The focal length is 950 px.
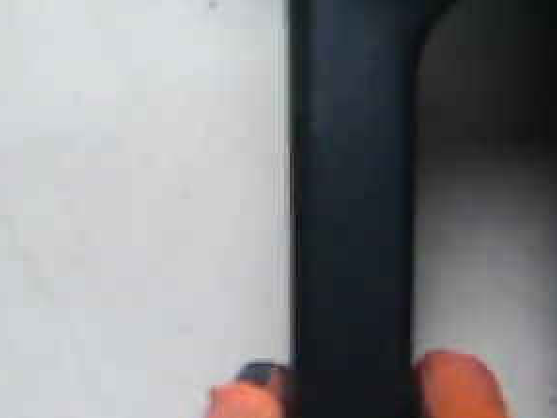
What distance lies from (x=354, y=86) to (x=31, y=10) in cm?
6.4

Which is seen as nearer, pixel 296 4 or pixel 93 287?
pixel 296 4

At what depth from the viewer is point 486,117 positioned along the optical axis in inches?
5.53

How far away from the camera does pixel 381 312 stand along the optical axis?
103mm

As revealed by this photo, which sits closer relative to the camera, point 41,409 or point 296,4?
point 296,4

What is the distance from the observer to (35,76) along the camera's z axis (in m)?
0.14

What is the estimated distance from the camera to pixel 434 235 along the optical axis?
5.64 inches

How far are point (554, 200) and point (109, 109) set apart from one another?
68 millimetres

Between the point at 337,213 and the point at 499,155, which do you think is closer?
the point at 337,213

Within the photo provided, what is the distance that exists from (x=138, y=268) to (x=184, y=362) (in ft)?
0.05

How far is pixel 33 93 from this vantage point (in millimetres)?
144

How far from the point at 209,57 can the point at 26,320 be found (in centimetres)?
4.8

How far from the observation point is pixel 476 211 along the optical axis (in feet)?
0.47

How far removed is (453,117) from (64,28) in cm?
5.9

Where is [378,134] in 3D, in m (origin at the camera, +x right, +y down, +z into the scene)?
(0.011, -0.008, 0.100)

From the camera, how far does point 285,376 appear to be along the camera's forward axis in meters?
0.11

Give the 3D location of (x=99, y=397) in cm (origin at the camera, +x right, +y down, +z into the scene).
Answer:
(-2.7, 2.8, 14.9)

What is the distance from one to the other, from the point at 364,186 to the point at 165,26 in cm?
5.4

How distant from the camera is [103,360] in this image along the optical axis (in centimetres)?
14.8

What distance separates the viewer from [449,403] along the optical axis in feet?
0.33

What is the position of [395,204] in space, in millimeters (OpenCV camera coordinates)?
(12, -1, 101)
